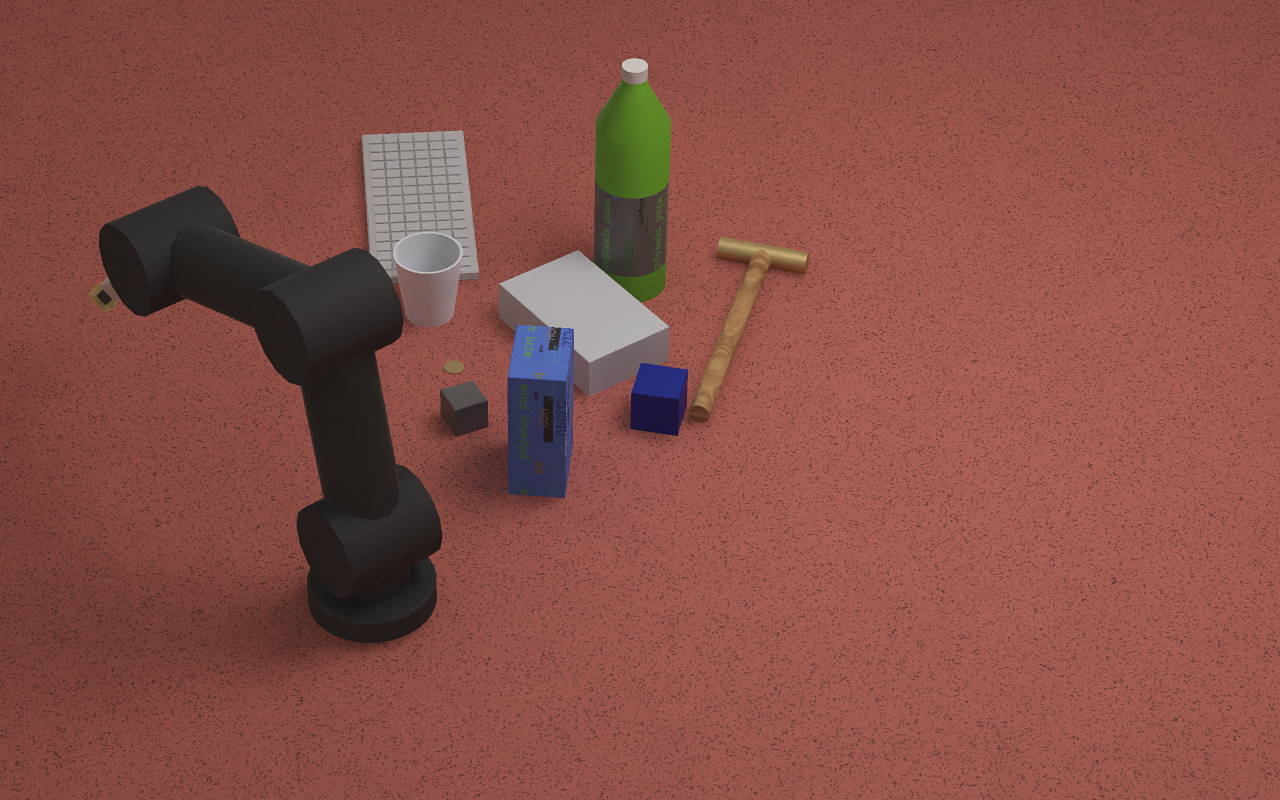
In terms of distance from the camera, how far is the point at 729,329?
3549mm

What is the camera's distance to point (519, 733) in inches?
120.94

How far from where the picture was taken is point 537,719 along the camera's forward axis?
308.8 cm

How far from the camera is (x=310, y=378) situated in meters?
2.99

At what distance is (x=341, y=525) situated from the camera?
3089 mm

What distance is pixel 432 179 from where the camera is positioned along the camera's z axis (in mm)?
3788

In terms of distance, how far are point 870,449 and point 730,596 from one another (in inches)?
11.66

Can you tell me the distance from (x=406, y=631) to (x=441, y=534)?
111 millimetres

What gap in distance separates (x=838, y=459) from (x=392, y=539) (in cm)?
57.2

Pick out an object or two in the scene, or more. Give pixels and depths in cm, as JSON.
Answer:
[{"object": "bottle", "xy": [632, 185], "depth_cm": 351.4}]

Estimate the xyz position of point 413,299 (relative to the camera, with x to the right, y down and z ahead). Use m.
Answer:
(-0.267, -0.118, 3.552)

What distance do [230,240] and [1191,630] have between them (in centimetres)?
109.2

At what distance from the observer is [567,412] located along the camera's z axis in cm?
329.7

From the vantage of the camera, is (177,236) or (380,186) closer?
(177,236)

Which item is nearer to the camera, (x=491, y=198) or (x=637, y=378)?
(x=637, y=378)

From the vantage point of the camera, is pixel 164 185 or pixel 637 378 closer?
pixel 637 378

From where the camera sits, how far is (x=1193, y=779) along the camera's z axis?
304.3 centimetres

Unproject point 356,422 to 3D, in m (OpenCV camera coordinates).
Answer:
(-0.286, 0.023, 3.047)
